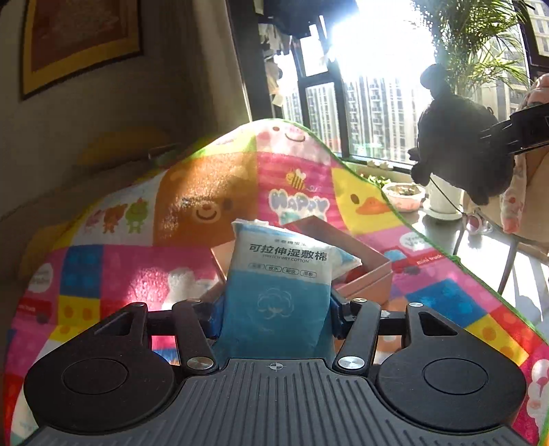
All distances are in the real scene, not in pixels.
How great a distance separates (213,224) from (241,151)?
16.8 centimetres

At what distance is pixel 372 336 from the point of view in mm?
75

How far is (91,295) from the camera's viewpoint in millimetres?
350

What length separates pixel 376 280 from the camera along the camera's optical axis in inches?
11.87

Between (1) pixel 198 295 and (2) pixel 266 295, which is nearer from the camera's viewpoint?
(2) pixel 266 295

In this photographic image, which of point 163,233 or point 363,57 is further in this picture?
point 363,57

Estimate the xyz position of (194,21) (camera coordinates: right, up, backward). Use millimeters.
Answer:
(-232, 585, -528)

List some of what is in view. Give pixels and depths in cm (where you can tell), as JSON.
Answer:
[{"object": "pink box", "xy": [370, 270]}, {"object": "cotton pad pack", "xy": [280, 285], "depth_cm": 11.4}]

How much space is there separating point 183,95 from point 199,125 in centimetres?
20.9

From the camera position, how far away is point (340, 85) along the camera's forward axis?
2310mm

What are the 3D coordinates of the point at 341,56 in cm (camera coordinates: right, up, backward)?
(67.4, 175.2, -215.4)

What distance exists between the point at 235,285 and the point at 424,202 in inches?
76.68

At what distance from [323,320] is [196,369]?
0.065 meters

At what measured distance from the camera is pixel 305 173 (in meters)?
0.556

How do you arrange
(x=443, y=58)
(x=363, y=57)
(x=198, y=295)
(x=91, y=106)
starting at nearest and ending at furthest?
(x=198, y=295) → (x=91, y=106) → (x=443, y=58) → (x=363, y=57)

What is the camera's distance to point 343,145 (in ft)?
8.739

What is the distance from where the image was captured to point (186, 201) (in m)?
0.445

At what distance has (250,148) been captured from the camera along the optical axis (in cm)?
51.8
